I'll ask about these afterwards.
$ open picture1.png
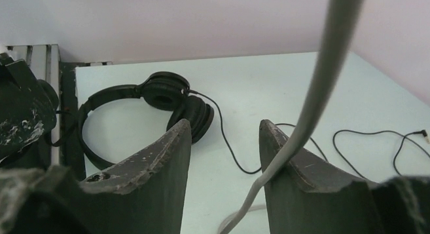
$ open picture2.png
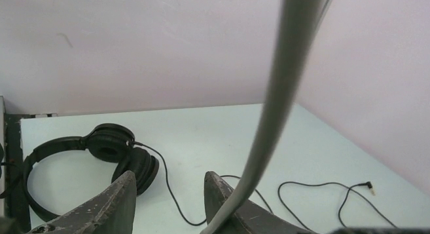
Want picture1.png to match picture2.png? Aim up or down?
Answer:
Up.
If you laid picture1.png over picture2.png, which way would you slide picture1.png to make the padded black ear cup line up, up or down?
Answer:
Down.
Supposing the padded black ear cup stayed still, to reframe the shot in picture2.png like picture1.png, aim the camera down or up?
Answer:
Down.
